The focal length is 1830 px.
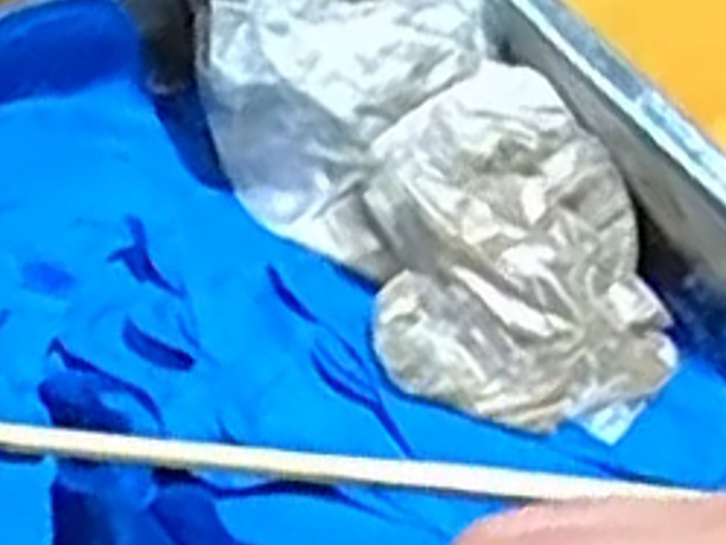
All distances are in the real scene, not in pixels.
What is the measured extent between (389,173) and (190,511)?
125 mm

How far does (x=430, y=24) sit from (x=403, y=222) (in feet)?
0.240

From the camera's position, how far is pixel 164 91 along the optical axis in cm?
53.9

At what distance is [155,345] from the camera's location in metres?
0.431

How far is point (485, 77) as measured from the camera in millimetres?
513

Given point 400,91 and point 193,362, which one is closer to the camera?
point 193,362

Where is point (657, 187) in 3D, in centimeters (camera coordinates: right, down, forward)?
(8.0, -2.3, 49.9)

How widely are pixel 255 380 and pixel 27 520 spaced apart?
0.244 feet

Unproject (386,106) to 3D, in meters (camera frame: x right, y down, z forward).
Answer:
(0.006, -0.045, 0.499)

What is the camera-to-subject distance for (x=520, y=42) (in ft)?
1.726

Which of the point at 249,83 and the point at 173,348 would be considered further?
the point at 249,83

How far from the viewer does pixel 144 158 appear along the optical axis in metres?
0.502

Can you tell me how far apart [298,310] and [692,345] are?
0.109m

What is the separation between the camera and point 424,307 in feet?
1.518

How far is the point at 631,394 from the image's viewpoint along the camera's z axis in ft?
1.529

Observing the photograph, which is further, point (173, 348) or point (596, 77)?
point (596, 77)

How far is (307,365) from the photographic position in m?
0.445

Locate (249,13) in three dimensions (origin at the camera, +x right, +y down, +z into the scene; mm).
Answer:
(-31, -71, 502)

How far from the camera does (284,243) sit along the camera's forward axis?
478 millimetres

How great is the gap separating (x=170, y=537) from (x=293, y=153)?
0.468ft

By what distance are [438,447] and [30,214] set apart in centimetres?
12.2
